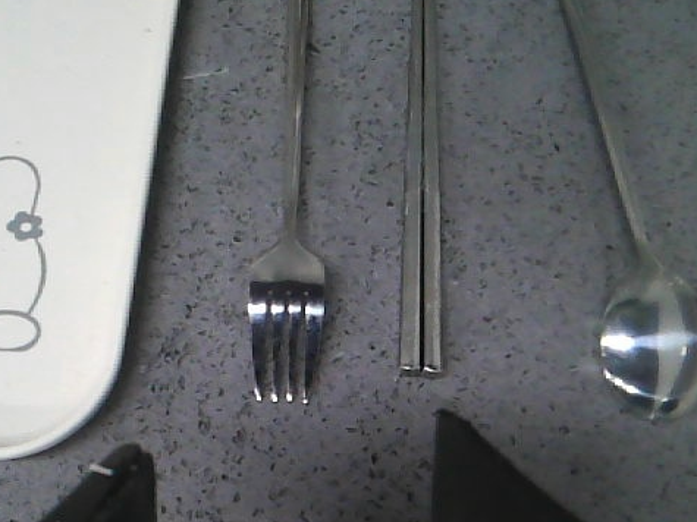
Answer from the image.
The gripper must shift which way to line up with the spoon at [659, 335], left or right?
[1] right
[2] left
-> 1
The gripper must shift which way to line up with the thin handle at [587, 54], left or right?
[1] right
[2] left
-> 1
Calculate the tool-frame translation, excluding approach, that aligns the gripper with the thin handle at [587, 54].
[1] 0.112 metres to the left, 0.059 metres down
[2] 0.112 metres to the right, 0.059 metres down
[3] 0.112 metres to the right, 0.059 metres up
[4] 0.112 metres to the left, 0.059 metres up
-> 3
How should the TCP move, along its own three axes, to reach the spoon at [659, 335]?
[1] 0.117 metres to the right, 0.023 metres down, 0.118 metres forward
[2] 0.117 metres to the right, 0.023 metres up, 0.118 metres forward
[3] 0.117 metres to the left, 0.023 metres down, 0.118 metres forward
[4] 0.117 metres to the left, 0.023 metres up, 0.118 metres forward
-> 1
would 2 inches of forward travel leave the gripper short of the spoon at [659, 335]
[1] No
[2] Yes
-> 2
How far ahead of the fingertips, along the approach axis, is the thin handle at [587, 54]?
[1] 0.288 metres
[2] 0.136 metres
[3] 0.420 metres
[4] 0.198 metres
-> 4
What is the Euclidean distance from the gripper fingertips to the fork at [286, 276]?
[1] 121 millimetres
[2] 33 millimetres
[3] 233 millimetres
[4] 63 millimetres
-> 1
